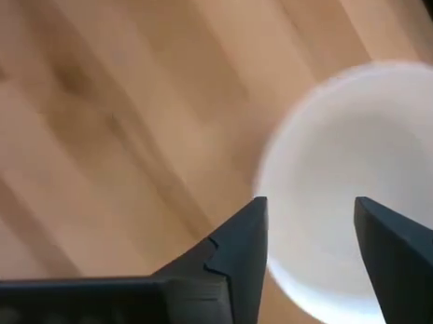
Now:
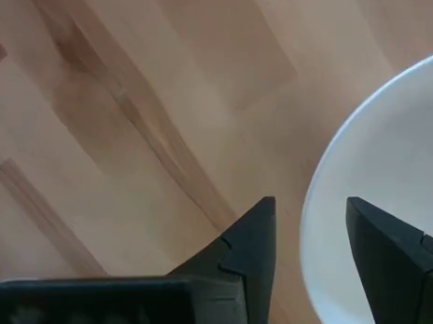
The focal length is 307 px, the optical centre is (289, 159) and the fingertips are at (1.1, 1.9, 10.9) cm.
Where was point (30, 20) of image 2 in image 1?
[31, 50]
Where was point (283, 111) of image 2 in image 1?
[240, 124]
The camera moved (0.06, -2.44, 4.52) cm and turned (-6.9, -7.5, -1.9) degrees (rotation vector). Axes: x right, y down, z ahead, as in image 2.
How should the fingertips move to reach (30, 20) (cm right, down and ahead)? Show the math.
In image 1: (31, 50)
Lens distortion: small
Without the rotation = (31, 50) rotated by (6.9, 7.5, 1.9) degrees = (87, 11)
Disparity in x = 87 - 30 = 57 px
Pixels from centre = 87 - 289 = -202 px
Depth = (focal length · move right - pixels from centre · move ahead) / disparity = (307 · 0.06 - (-202) · 4.52) / 57 = (18.42 - (-913.04)) / 57 = 931.46 / 57 = 16.3 cm
Right of the camera ≈ -14.0 cm
Down from the camera ≈ -7.5 cm
Offset = (right, down, depth) - fingertips = (-14.0, -7.5, 16.3) - (1.1, 1.9, 10.9) = (-15.1, -9.4, 5.4) cm
Would closing now pinch that exact spot? no
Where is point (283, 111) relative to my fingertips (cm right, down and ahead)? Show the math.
In image 1: (240, 124)
Lens distortion: small
Without the rotation = (240, 124) rotated by (6.9, 7.5, 1.9) degrees = (282, 85)
Disparity in y = 85 - 111 = -26 px
Pixels from centre = 85 - 159 = -74 px
Depth = (focal length · move down - pixels from centre · move ahead) / disparity = (307 · (-2.44) - (-74) · 4.52) / (-26) = (-749.08 - (-334.48)) / (-26) = -414.6 / (-26) = 15.9 cm
Right of the camera = (x - centre x) · depth / focal length = (283 - 289) · 15.9 / 307 = -0.3 cm
Down from the camera = (y - centre y) · depth / focal length = (111 - 159) · 15.9 / 307 = -2.5 cm
Offset = (right, down, depth) - fingertips = (-0.3, -2.5, 15.9) - (1.1, 1.9, 10.9) = (-1.4, -4.4, 5.0) cm
Would closing now pinch that exact spot? no
